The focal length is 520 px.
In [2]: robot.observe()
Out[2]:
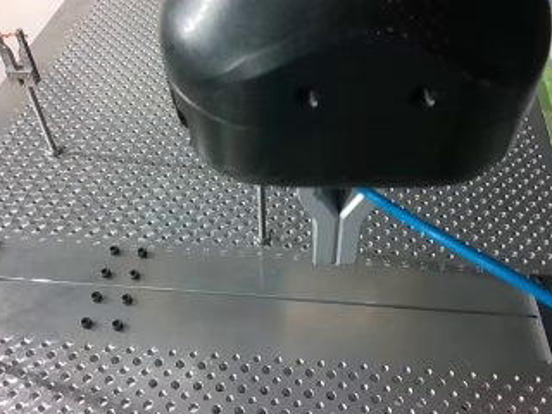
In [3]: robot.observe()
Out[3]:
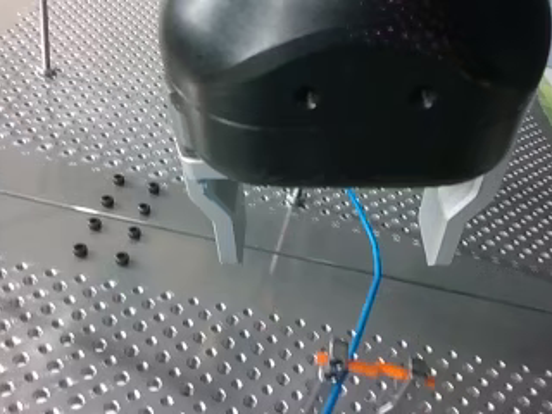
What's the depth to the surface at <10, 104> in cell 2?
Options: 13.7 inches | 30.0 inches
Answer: 30.0 inches
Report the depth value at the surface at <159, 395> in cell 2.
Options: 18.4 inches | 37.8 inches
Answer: 18.4 inches
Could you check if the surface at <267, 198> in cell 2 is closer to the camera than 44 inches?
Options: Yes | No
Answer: Yes
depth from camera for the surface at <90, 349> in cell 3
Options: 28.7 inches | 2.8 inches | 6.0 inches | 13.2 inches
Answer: 13.2 inches
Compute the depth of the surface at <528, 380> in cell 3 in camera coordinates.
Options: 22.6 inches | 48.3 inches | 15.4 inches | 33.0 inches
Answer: 15.4 inches
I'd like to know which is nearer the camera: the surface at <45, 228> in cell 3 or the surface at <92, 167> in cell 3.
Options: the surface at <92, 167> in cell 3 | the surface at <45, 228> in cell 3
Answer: the surface at <45, 228> in cell 3
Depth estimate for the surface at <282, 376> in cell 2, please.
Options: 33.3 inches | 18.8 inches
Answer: 18.8 inches
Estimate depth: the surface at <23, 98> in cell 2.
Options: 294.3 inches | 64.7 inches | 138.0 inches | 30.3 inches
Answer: 30.3 inches
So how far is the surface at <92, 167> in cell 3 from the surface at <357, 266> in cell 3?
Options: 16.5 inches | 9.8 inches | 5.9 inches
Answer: 9.8 inches
